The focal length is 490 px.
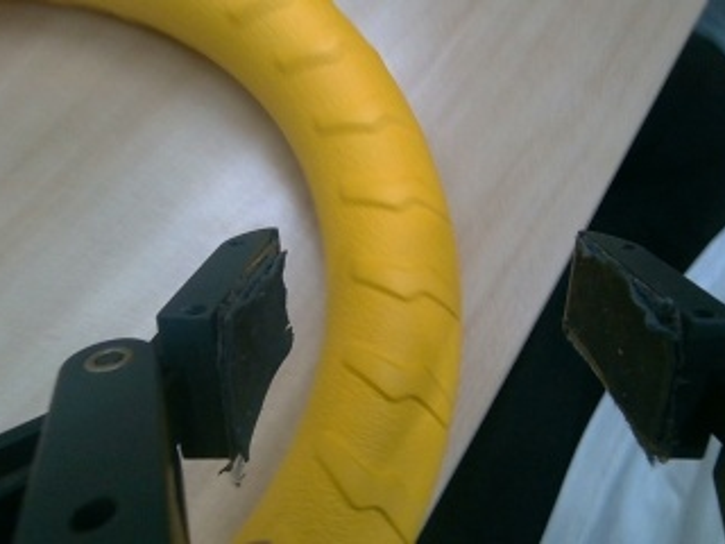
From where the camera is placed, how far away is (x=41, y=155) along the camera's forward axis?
170 mm

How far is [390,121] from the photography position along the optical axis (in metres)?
0.147

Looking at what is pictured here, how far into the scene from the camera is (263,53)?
0.155 metres

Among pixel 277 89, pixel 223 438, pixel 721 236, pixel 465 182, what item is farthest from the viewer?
pixel 721 236

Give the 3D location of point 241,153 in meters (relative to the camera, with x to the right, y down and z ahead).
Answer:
(-0.043, -0.043, 0.180)

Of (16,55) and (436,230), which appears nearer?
(436,230)

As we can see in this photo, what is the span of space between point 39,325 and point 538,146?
0.191 metres

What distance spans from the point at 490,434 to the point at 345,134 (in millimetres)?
125

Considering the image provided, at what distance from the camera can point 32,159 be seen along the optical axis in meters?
0.169

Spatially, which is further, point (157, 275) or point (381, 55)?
point (381, 55)

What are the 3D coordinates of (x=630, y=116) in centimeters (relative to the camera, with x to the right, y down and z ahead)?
(12.1, -7.0, 21.3)

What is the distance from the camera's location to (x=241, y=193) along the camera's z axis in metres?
0.177

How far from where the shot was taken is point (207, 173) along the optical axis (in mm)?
177

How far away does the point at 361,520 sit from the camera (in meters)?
0.126

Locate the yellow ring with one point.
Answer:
[393,227]

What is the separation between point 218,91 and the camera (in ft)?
0.608

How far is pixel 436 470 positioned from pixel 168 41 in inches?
6.94

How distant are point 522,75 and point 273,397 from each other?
168 millimetres
